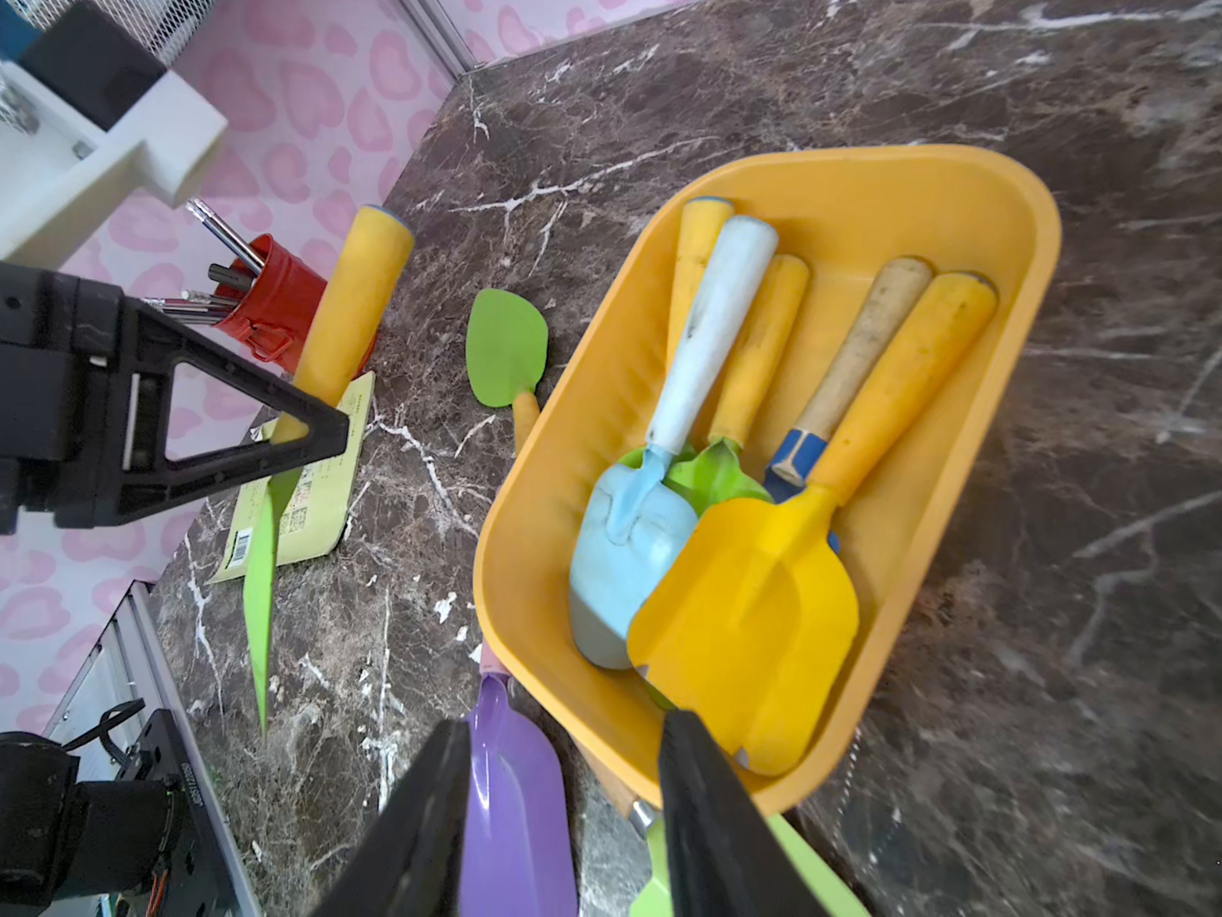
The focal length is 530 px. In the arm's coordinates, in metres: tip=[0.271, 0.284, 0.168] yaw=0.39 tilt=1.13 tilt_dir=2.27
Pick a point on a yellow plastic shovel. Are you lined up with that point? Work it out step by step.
Yellow plastic shovel: at (744, 625)
Where the gripper would land if lowered vertically: (772, 786)
Offset right in the picture ≈ 0.009 m (measured in the arm's xy plane; from this camera angle, the point appears left of the landing spot)
Offset up in the picture ≈ 0.047 m
Picture right, in the arm's axes = (cos(yaw), sin(yaw)) = (cos(0.39), sin(0.39)) = (0.925, 0.380)
Picture up, in the arm's axes = (-sin(yaw), cos(yaw)) = (-0.380, 0.925)
Move = offset right × picture right + offset up × picture up = 0.009 × (0.925, 0.380) + 0.047 × (-0.380, 0.925) = (-0.010, 0.047) m
Goal = tip + move = (0.271, 0.284) + (-0.010, 0.047) = (0.261, 0.331) m
Length of the move = √((-0.010)² + 0.047²) = 0.048 m
Lined up (within 0.02 m)? 0.048 ≥ 0.02, so no
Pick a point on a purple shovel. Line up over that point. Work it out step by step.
Purple shovel: at (516, 850)
Where the gripper would land if lowered vertically: (772, 786)
Offset right in the picture ≈ -0.112 m
Offset up in the picture ≈ -0.022 m
Picture right, in the arm's axes = (cos(yaw), sin(yaw)) = (cos(0.39), sin(0.39)) = (0.925, 0.380)
Picture up, in the arm's axes = (-sin(yaw), cos(yaw)) = (-0.380, 0.925)
Move = offset right × picture right + offset up × picture up = -0.112 × (0.925, 0.380) + (-0.022) × (-0.380, 0.925) = (-0.095, -0.063) m
Goal = tip + move = (0.271, 0.284) + (-0.095, -0.063) = (0.176, 0.221) m
Length of the move = √((-0.095)² + (-0.063)²) = 0.114 m
Lined up already (within 0.02 m)? 0.114 ≥ 0.02, so no
